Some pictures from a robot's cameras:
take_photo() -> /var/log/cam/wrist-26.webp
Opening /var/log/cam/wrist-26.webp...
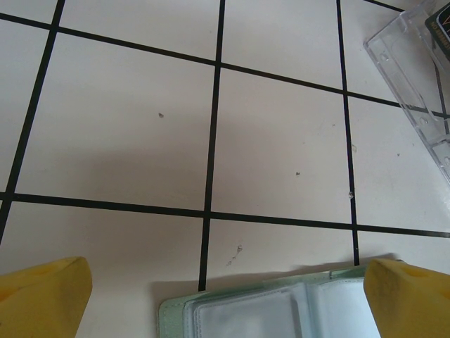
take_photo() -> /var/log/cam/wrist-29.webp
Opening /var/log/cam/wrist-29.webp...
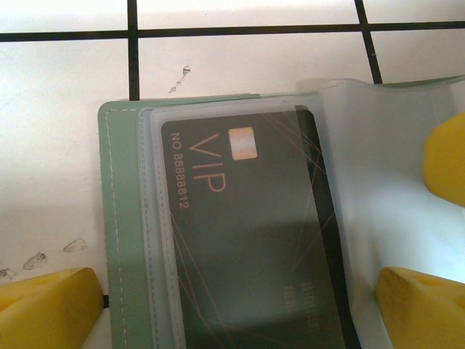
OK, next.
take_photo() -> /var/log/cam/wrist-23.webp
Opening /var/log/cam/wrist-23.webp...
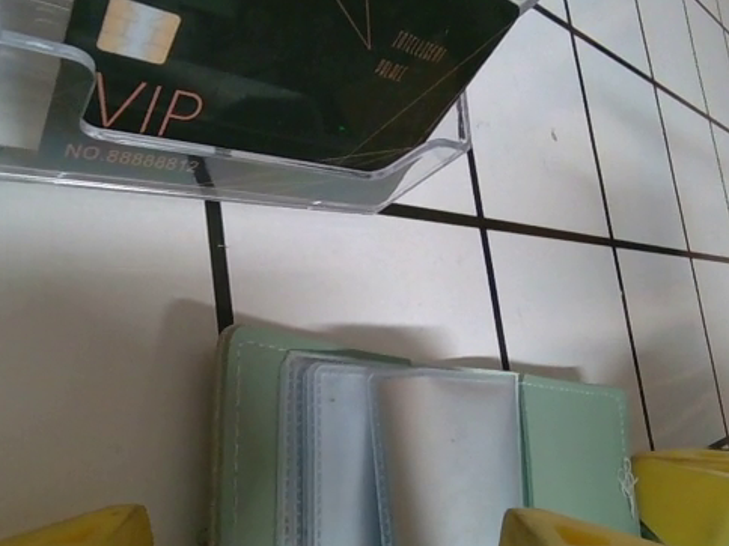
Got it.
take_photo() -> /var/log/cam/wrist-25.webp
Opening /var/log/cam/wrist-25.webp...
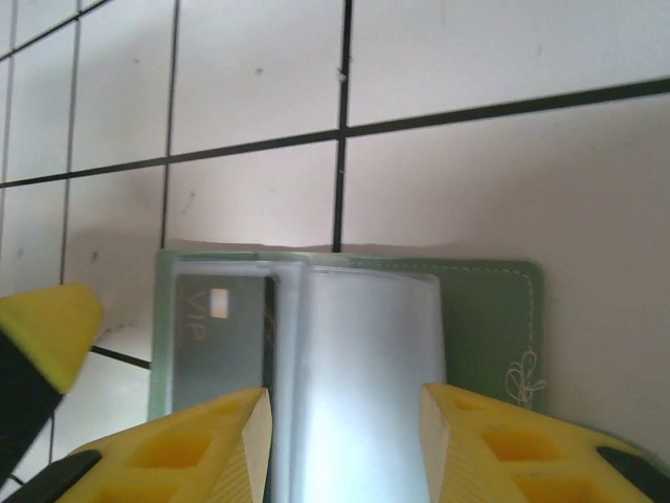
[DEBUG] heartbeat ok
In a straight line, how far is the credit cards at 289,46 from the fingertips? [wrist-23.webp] Approximately 3 in.
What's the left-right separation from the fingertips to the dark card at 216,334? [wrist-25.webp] My estimate is 2 in left.
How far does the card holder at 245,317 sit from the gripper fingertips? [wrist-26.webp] 3 in, roughly.
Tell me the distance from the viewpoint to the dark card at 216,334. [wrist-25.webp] About 6 in from the camera.
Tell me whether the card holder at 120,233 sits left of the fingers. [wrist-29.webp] yes
